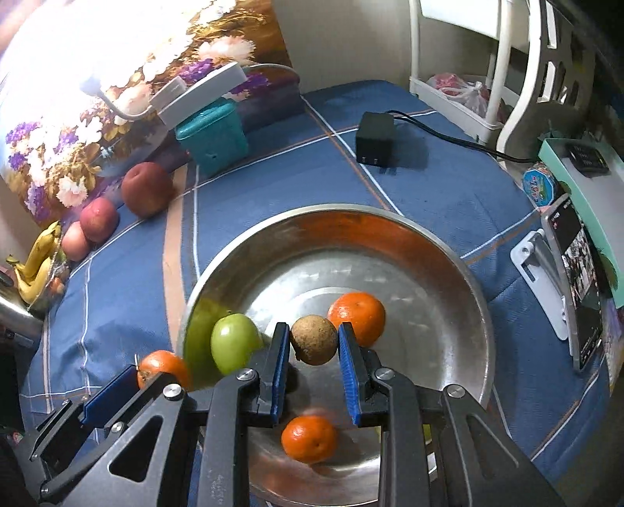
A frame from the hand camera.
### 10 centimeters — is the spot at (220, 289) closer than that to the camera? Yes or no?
No

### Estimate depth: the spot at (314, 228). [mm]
About 201 millimeters from the camera.

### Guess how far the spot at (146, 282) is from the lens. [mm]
I'd say 231 millimeters.

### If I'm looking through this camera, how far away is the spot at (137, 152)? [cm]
It's roughly 27.8 centimeters from the lens.

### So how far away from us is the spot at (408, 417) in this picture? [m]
Roughly 0.055 meters.

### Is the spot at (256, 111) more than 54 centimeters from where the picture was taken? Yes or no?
No

